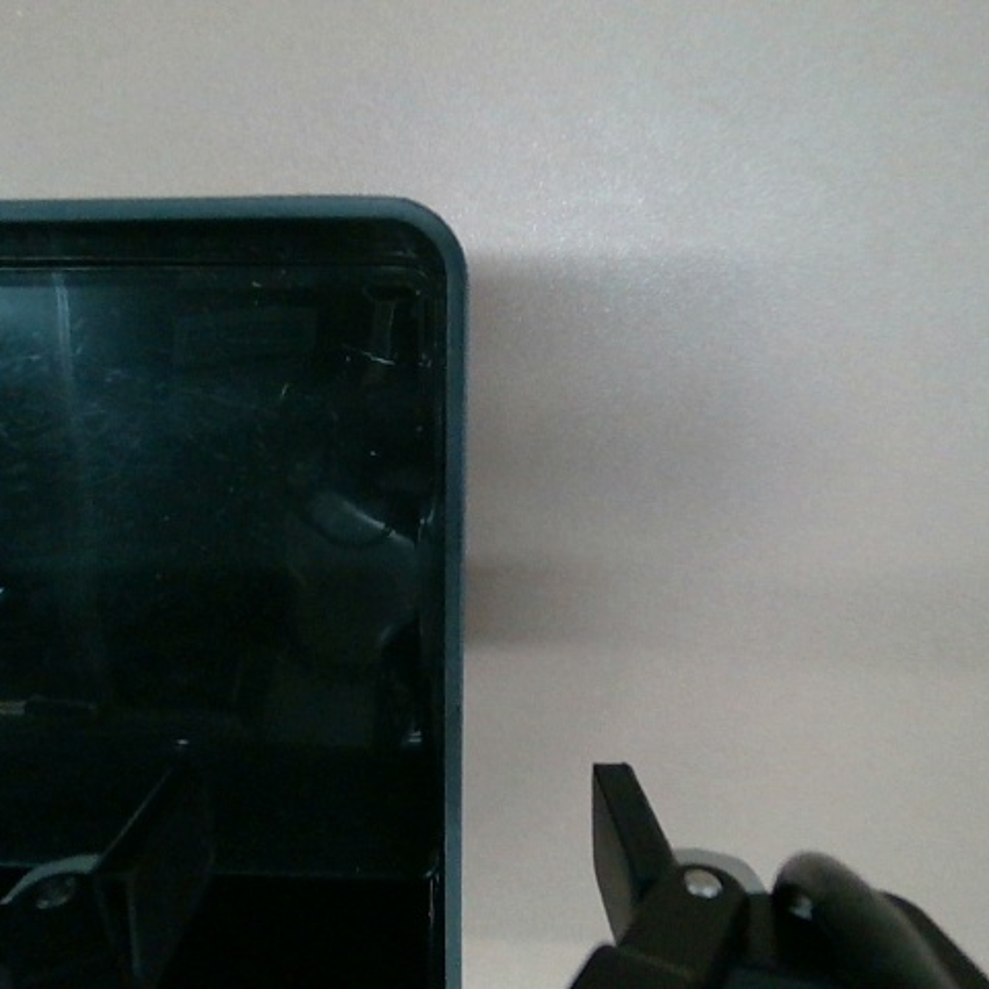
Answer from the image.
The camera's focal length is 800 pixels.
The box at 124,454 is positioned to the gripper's left.
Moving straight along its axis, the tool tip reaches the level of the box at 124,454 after 3 inches.
